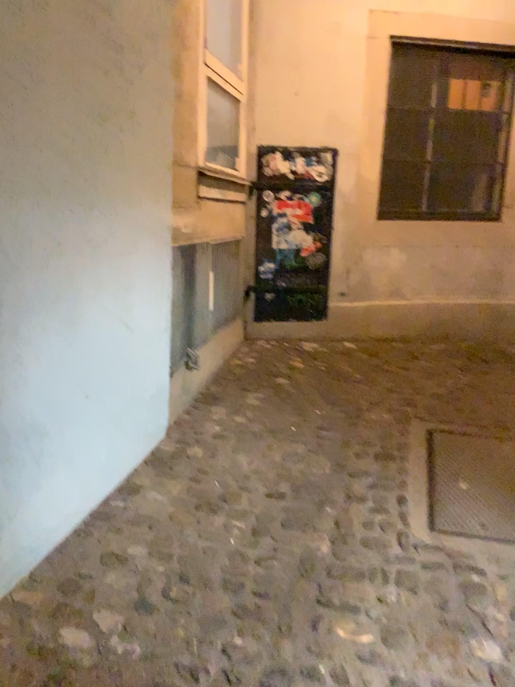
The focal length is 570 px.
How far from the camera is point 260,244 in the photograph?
413 centimetres

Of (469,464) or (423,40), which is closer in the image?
(469,464)

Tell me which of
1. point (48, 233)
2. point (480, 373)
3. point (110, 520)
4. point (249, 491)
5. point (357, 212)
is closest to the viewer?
point (48, 233)

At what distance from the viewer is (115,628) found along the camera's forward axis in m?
1.63

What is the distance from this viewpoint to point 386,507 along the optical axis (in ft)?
7.45

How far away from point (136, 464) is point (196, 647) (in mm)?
949

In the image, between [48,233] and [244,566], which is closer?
[48,233]

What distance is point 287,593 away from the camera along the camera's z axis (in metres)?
1.80

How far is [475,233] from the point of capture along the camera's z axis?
14.5 feet

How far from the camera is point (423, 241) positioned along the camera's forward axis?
14.3ft

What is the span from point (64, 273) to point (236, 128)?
2.41 metres

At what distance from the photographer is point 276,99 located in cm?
394

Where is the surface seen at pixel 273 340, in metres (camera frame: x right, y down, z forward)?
(0.13, 0.04, 4.24)

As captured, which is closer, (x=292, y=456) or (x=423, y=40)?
(x=292, y=456)

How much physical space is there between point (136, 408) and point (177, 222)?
34.2 inches

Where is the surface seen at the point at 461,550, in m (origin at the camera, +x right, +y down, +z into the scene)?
(0.72, 0.76, 2.00)

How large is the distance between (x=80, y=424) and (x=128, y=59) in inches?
51.5

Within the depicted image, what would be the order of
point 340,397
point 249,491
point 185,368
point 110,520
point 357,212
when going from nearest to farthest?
point 110,520, point 249,491, point 185,368, point 340,397, point 357,212

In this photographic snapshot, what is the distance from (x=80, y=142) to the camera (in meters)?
1.81

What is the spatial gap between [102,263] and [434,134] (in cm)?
325

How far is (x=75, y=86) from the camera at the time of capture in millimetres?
1762

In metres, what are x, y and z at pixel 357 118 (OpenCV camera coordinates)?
(0.71, -1.55, 4.04)

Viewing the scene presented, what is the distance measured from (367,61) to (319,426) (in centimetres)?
261
